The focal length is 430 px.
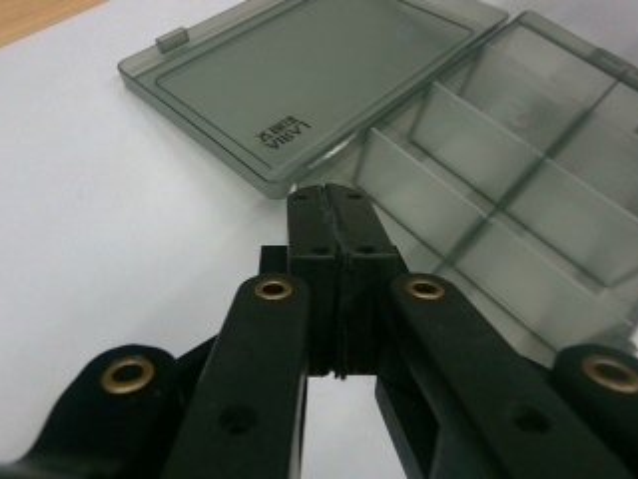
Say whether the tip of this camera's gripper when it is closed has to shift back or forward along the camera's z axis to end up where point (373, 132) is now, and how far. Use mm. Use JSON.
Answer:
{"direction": "forward", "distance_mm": 79}

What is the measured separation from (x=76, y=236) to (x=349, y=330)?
0.159 metres

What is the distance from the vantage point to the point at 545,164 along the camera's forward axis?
7.88 inches

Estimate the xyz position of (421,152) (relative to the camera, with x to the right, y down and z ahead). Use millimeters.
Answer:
(56, -48, 243)

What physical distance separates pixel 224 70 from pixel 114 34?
77mm

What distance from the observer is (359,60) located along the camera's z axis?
27.8 centimetres

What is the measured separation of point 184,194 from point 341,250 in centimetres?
14.5

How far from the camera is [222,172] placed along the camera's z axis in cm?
22.2

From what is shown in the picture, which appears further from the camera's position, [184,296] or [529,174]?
[529,174]

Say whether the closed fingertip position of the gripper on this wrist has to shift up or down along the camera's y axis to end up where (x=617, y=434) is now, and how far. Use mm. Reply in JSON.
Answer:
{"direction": "down", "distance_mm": 17}

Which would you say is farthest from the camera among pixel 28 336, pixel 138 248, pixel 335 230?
pixel 138 248

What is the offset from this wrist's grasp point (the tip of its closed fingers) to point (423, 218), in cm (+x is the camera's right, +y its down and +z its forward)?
(4.5, -1.6, 9.1)

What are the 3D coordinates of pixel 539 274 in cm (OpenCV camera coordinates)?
(8.8, 1.4, 17.8)

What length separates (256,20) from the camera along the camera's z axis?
28.7 centimetres

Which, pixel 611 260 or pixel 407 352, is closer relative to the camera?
pixel 407 352

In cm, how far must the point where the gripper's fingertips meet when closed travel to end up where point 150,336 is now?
10.3

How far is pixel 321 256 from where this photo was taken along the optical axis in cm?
8.6

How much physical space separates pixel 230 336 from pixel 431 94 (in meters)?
0.190

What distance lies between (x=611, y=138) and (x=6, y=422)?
29.3 cm

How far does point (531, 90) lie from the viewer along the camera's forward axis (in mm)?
233

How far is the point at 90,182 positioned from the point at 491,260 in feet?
0.632

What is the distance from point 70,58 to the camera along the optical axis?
0.249 meters

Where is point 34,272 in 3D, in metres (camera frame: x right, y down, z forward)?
(-0.125, 0.015, 0.182)

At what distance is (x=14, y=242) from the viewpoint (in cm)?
18.7

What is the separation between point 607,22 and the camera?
0.340 m

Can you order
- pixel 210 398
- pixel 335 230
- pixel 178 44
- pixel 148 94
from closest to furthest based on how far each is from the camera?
pixel 210 398, pixel 335 230, pixel 148 94, pixel 178 44
